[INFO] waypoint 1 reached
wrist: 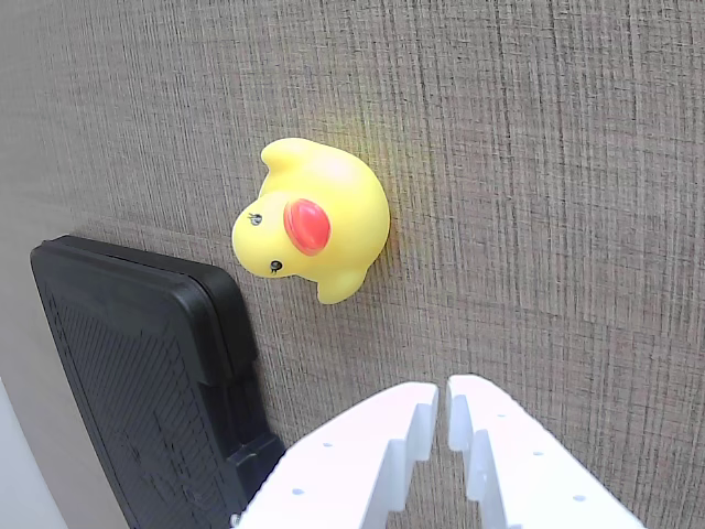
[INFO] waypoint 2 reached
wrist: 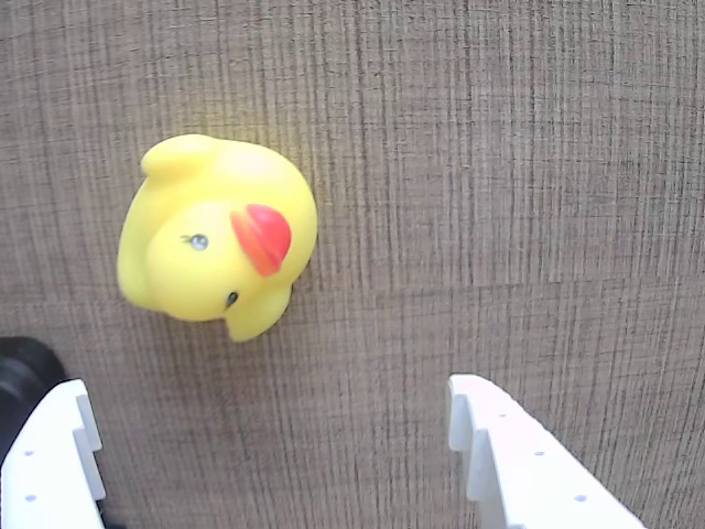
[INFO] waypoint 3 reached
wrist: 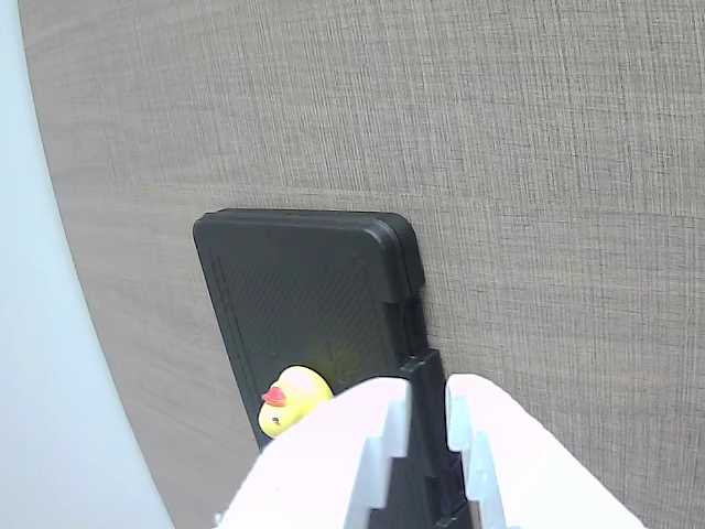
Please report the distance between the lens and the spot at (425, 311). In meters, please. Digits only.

0.240

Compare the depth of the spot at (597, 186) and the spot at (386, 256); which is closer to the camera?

spot at (597, 186)

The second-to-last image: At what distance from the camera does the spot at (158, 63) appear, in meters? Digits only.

0.108

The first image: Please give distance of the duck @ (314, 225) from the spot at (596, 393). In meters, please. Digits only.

0.076

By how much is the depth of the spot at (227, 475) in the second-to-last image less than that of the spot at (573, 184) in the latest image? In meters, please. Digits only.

0.038

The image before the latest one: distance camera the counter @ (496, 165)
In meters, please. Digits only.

0.120

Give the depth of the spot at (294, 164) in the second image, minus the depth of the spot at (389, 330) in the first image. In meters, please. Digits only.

-0.046

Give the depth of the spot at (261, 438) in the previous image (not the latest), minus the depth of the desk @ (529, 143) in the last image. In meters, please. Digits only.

-0.047

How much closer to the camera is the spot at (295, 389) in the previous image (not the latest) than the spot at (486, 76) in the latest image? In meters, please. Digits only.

0.052

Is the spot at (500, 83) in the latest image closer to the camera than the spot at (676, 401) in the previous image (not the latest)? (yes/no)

no

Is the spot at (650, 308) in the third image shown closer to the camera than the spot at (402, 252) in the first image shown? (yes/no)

no

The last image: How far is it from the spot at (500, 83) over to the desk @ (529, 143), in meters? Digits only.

0.022

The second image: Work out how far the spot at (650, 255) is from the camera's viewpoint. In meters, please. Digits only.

0.129

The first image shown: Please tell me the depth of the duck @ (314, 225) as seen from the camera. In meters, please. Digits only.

0.132

